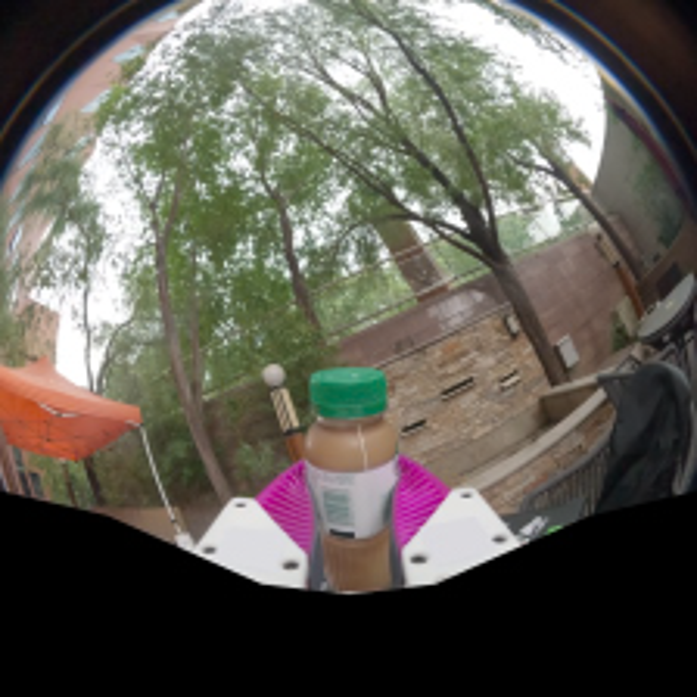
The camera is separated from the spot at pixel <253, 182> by 11.1 ft.
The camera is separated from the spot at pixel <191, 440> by 8.9 ft.
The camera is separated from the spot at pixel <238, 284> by 11.1 ft.
